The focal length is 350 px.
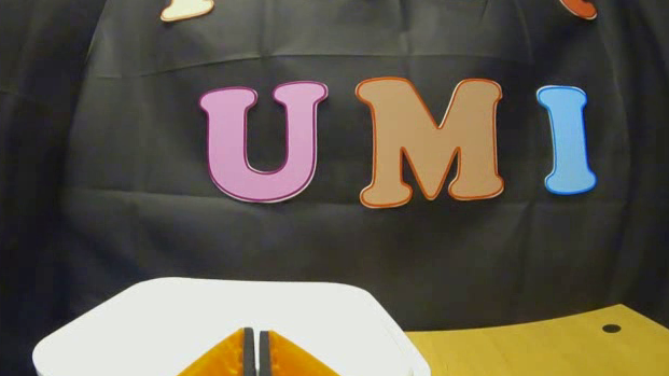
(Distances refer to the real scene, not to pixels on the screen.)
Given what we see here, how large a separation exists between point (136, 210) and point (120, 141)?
207 millimetres

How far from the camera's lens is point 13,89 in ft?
1.520

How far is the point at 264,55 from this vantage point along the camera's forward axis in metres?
0.695

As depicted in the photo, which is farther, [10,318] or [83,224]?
[83,224]

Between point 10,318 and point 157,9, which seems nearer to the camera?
point 10,318

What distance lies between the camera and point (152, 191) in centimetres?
71.1

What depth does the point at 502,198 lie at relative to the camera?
678 millimetres

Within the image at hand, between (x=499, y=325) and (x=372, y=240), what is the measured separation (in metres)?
0.410

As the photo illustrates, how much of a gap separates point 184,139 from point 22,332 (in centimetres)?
69.7

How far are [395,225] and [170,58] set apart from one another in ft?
2.274

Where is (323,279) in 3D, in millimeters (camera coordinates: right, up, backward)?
(-17, -218, -694)

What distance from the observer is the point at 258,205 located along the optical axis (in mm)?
693

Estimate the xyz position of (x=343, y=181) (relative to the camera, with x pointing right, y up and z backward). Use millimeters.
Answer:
(18, 14, -682)

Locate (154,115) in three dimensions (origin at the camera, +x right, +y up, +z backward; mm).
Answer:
(-425, 199, -716)

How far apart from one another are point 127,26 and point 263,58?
0.464 meters

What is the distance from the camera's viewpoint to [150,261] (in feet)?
2.349

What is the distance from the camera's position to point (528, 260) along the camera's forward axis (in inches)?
26.58

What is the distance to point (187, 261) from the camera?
2.322ft

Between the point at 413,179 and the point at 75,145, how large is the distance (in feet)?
2.818

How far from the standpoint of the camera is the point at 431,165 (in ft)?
2.206
